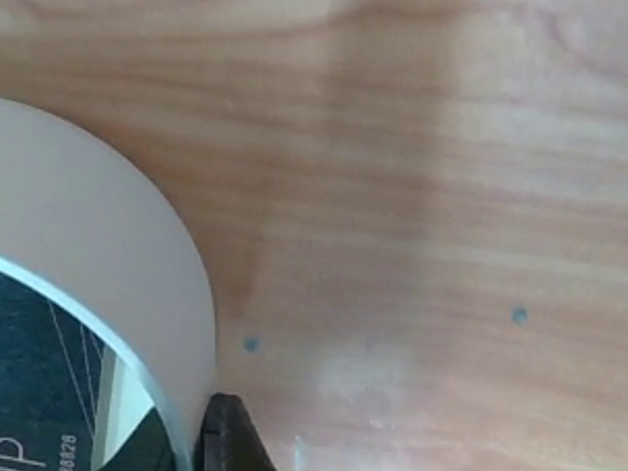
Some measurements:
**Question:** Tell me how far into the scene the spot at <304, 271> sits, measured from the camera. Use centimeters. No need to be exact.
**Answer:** 15cm

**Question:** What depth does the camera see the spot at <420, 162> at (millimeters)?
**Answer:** 136mm

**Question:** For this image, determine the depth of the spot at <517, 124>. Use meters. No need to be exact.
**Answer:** 0.13m

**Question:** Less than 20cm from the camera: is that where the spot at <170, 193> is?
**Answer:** yes

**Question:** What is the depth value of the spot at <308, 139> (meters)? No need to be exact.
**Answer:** 0.14m

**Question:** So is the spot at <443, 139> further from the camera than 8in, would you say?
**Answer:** no

